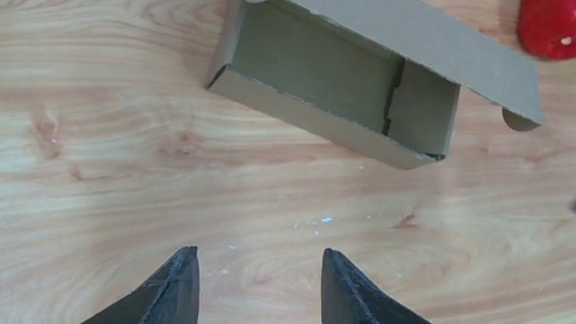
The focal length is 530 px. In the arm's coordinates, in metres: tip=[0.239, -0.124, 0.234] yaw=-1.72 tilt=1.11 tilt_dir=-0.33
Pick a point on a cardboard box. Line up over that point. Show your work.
Cardboard box: pixel (344, 56)
Spot straight below the gripper: (143, 278)
Error right in the picture: about 0.153 m
Error up in the picture: about 0.185 m
Picture right, in the arm's axes = (cos(yaw), sin(yaw)) = (cos(-1.72), sin(-1.72)) = (-0.149, -0.989)
Picture up, in the arm's axes = (-sin(yaw), cos(yaw)) = (0.989, -0.149)
Move = error right * picture right + error up * picture up = 0.153 * (-0.149, -0.989) + 0.185 * (0.989, -0.149) = (0.160, -0.179) m
Goal = tip + move = (0.239, -0.124) + (0.160, -0.179) = (0.399, -0.303) m
Distance to move = sqrt(0.160^2 + (-0.179)^2) = 0.240 m
Lined up before moving (within 0.02 m)? 0.240 >= 0.02, so no
